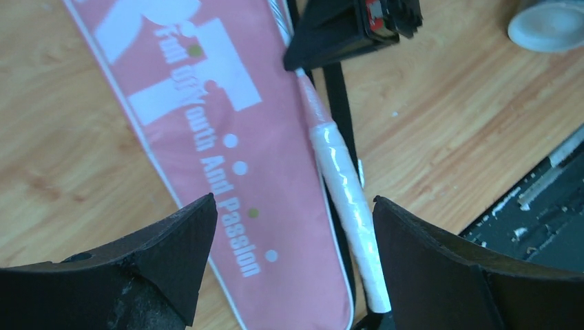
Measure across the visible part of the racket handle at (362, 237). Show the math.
Actual size: about 17.7 cm
Endpoints: (322, 124), (388, 310)
Size in pixels = sqrt((388 - 322)^2 + (310 - 124)^2) = 197 px
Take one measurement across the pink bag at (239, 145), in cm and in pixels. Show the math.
Actual size: about 13.2 cm
Endpoints: (166, 185), (302, 112)
Size in pixels = sqrt((302 - 166)^2 + (185 - 112)^2) = 154 px
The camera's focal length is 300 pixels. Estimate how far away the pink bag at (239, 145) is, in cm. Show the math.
Distance from the camera = focal length * actual size / size in pixels = 300 * 13.2 / 154 = 25.7 cm
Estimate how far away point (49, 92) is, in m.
0.262
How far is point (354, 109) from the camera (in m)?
0.292
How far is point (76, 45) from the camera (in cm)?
26.5
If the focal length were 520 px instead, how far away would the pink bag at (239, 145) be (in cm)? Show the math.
Distance from the camera = focal length * actual size / size in pixels = 520 * 13.2 / 154 = 44.6 cm
